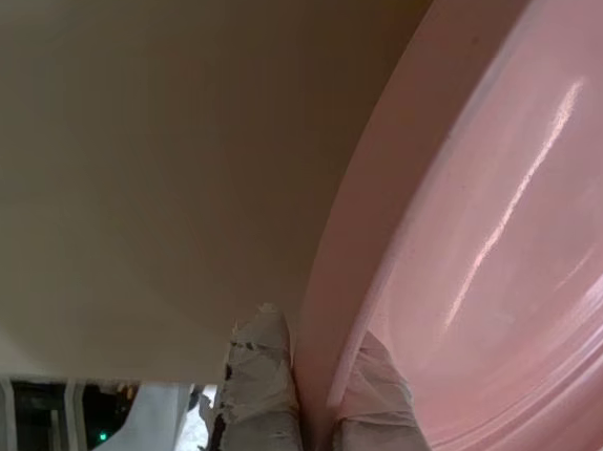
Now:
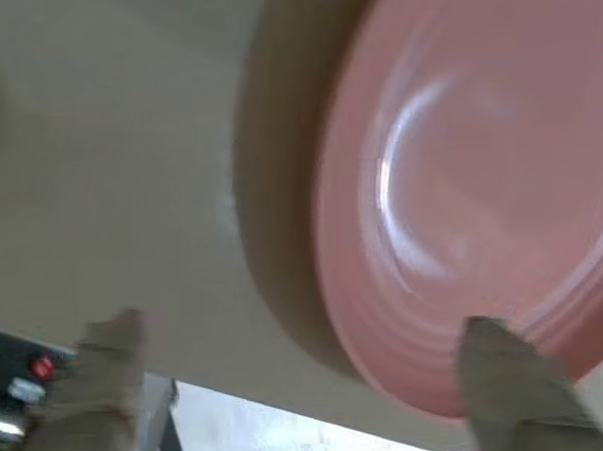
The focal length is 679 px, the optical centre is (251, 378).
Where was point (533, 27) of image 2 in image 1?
out of view
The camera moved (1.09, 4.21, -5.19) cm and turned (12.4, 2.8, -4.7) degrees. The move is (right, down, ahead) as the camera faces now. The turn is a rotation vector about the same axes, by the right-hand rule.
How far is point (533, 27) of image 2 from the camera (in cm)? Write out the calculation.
In image 1: out of view, so can't triangulate
Depth ≈ 22.8 cm
